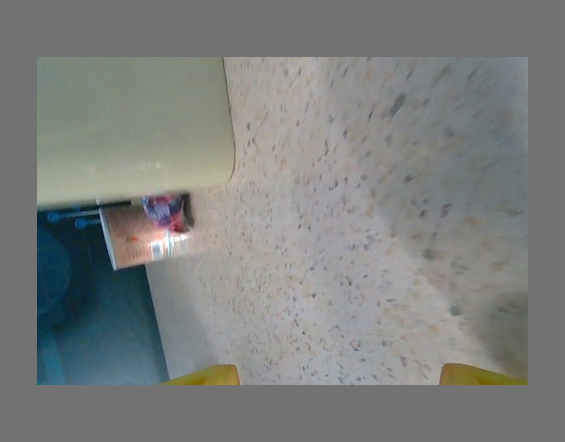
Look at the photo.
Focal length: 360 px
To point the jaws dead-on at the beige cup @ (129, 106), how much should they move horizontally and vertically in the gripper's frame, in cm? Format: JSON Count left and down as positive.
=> {"left_cm": 10.2, "down_cm": -5.7}
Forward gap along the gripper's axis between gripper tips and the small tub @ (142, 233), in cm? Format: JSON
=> {"value_cm": 31.2}
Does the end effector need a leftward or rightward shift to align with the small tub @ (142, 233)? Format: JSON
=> {"value": "left"}
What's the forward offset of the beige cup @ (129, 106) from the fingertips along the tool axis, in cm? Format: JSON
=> {"value_cm": 11.9}
